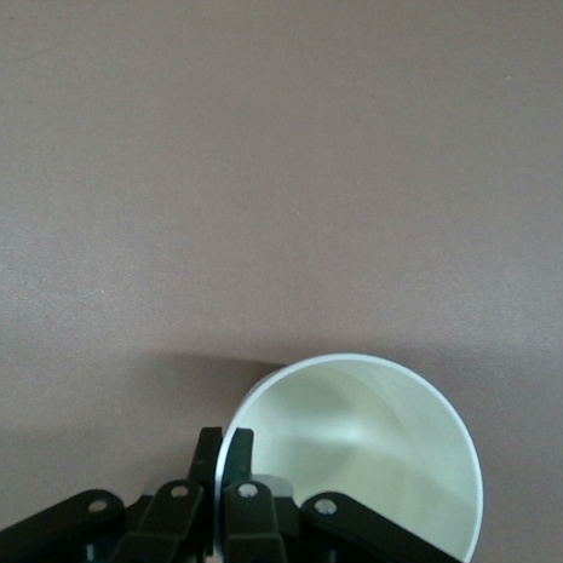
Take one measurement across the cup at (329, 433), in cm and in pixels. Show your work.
Physical size ~ 8.0 cm
Endpoints: (238, 408), (480, 476)
Size in the image = sqrt((480 - 238)**2 + (476 - 408)**2) = 251 px
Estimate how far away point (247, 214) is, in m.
0.216
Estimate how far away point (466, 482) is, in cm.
15.3
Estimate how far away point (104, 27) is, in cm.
21.7
